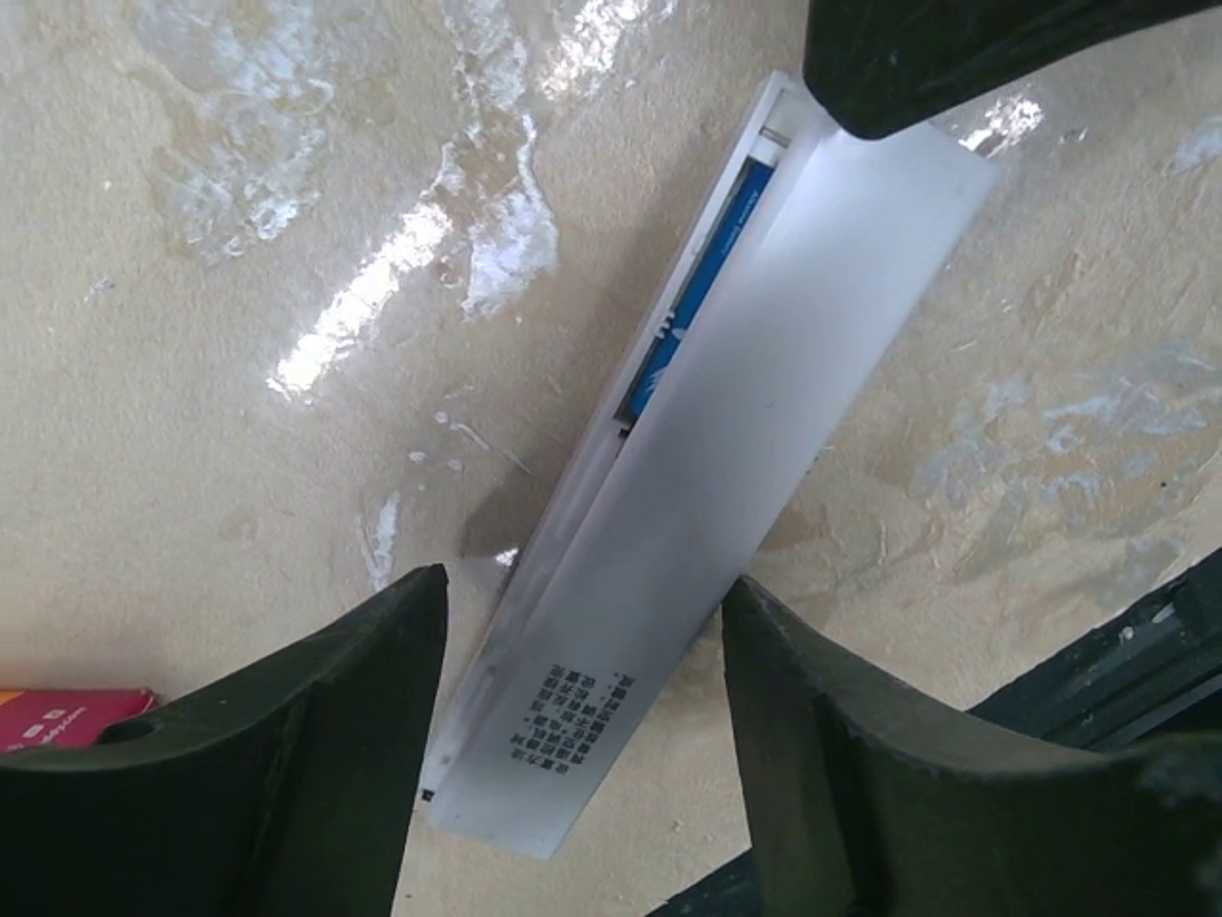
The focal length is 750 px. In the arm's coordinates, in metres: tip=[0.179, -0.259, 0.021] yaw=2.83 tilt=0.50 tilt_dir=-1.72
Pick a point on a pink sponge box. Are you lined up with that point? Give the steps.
Pink sponge box: pixel (35, 717)
Where the gripper would land: (582, 587)
Gap right in the picture ≈ -0.123 m
Gap up in the picture ≈ -0.038 m
Picture right, in the arm's axes = (cos(yaw), sin(yaw)) = (cos(2.83), sin(2.83)) = (-0.952, 0.307)
Picture up, in the arm's axes = (-sin(yaw), cos(yaw)) = (-0.307, -0.952)
Move = gap right × picture right + gap up × picture up = -0.123 × (-0.952, 0.307) + (-0.038) × (-0.307, -0.952) = (0.129, -0.002) m
Goal = tip + move = (0.179, -0.259) + (0.129, -0.002) = (0.308, -0.261) m
Distance to move = √(0.129² + (-0.002)²) = 0.129 m
Lined up (within 0.02 m)? 0.129 ≥ 0.02, so no
